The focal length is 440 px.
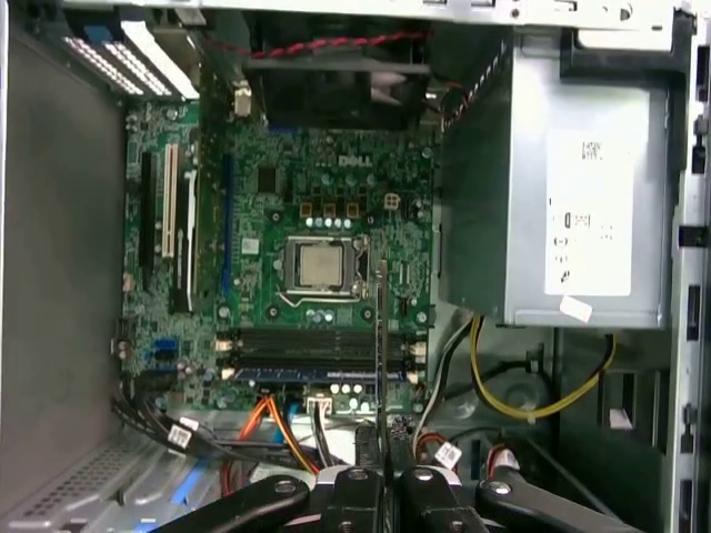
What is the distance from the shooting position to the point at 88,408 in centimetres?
30.9

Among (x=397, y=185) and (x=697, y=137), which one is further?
(x=397, y=185)

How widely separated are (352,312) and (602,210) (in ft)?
0.64

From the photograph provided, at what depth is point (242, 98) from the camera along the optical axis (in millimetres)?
324

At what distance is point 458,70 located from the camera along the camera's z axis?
260mm

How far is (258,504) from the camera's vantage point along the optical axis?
9.5 cm

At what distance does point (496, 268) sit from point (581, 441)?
0.18 meters

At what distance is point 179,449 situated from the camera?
0.29m

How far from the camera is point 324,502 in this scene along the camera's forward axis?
105mm

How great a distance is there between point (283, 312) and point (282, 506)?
0.26 meters

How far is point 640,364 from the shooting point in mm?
252

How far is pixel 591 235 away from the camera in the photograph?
214mm

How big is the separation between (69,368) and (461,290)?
26.5cm

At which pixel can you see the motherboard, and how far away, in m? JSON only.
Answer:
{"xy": [278, 179], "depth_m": 0.350}

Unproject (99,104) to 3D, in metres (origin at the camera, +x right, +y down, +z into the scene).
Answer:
(-0.184, -0.121, 0.315)

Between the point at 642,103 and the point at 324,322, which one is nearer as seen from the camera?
the point at 642,103

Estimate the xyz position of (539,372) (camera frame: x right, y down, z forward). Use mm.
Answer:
(155, 84, 367)
